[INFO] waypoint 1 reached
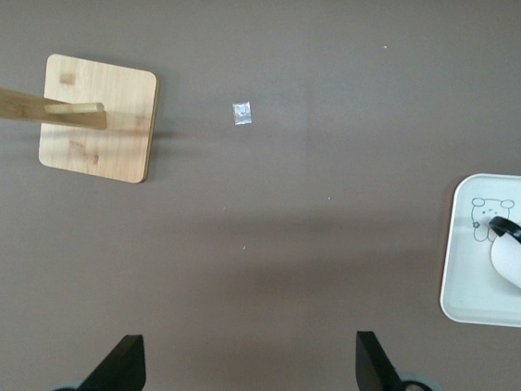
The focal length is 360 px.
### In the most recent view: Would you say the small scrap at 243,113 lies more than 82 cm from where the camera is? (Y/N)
N

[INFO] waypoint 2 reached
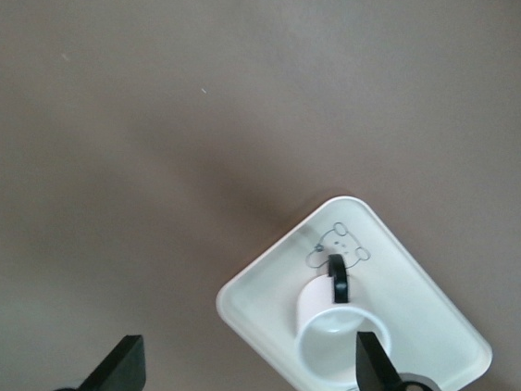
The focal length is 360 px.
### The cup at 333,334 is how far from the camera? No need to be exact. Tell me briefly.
Around 44 cm.

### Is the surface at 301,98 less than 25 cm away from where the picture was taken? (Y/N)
N

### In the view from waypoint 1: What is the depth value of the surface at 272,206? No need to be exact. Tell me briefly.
53 cm or so.

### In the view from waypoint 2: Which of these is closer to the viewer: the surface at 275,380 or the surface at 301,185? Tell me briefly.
the surface at 301,185

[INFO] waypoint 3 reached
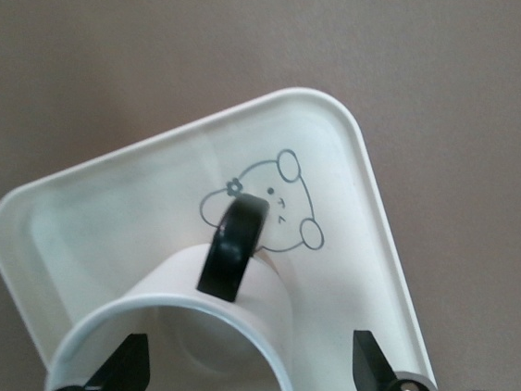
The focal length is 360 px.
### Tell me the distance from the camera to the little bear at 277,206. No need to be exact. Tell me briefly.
Approximately 21 cm.

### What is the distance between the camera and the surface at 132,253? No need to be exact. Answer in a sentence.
It's roughly 22 cm from the lens.

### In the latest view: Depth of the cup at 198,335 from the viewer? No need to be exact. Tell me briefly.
Estimated at 22 cm.

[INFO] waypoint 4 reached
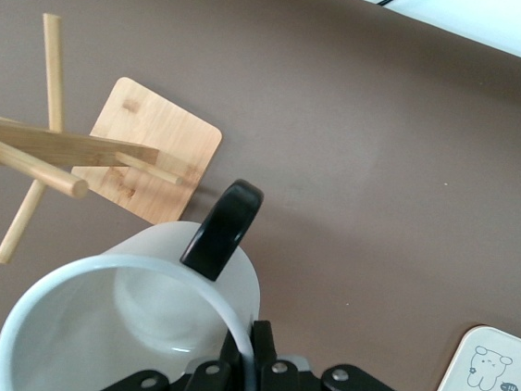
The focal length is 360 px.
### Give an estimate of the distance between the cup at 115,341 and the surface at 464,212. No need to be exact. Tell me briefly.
Straight line: 49 cm.

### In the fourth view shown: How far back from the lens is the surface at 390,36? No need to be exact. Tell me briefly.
Approximately 49 cm.

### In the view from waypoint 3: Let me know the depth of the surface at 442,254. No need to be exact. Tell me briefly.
20 cm from the camera.

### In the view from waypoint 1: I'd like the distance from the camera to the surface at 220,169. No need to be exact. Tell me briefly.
53 cm from the camera.

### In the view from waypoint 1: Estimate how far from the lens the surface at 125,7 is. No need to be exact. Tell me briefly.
About 52 cm.

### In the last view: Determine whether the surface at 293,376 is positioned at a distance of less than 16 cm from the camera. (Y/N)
Y

